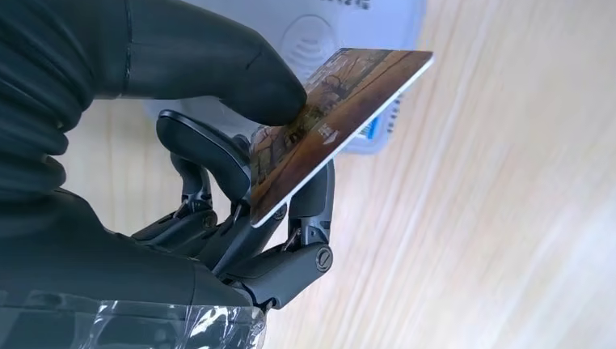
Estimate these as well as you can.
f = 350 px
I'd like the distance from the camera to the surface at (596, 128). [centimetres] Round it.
22 cm
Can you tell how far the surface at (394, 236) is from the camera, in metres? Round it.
0.23 m
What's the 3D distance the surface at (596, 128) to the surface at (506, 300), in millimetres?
135 mm
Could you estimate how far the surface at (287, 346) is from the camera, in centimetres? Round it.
25 cm
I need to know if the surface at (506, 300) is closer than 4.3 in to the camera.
no
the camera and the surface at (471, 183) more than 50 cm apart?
no
